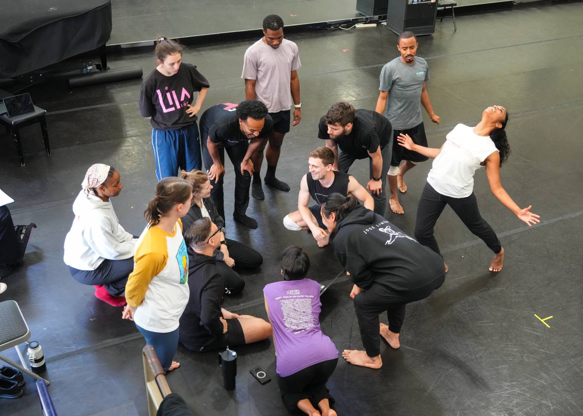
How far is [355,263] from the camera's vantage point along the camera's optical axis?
3.03 metres

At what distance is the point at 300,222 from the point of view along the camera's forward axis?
425cm

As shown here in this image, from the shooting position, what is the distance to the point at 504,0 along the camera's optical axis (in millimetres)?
10438

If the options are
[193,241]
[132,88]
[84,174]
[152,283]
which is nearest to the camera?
[152,283]

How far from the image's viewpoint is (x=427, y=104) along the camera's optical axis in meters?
4.75

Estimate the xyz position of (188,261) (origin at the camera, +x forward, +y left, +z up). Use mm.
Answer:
(3217, 612, -321)

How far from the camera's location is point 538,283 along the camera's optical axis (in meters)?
4.09

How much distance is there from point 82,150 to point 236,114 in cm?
243

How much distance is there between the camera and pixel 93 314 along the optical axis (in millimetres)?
3768

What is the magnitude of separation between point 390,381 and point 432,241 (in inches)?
46.1

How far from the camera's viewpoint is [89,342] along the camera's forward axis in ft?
11.7

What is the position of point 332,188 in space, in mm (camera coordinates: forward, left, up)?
(3939, -300, 146)

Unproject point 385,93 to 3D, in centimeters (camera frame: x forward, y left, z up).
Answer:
(450, -78, 95)

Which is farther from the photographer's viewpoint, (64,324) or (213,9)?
(213,9)

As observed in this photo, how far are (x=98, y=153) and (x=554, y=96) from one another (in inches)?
225

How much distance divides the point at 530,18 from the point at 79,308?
31.3ft

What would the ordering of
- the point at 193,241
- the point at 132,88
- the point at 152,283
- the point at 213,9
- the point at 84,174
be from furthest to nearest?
the point at 213,9, the point at 132,88, the point at 84,174, the point at 193,241, the point at 152,283

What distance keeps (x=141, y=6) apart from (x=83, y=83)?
3.38 metres

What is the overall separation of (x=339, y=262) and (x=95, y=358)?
6.38ft

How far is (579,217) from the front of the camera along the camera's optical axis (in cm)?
482

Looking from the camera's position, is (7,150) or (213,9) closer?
(7,150)

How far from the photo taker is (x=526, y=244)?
14.7 ft

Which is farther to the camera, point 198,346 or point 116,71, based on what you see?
point 116,71
